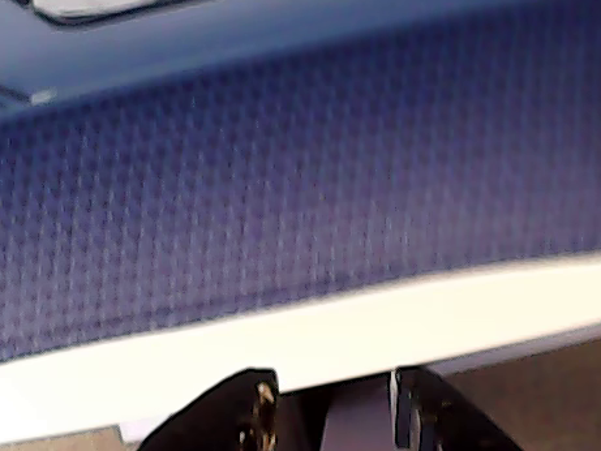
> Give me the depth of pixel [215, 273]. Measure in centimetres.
35.3cm
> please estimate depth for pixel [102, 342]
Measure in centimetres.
35.9cm
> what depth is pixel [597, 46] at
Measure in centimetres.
33.8cm
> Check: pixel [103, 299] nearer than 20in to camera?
yes
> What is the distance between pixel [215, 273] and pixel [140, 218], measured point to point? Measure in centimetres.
3.9cm
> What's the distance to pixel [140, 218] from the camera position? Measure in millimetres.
354mm
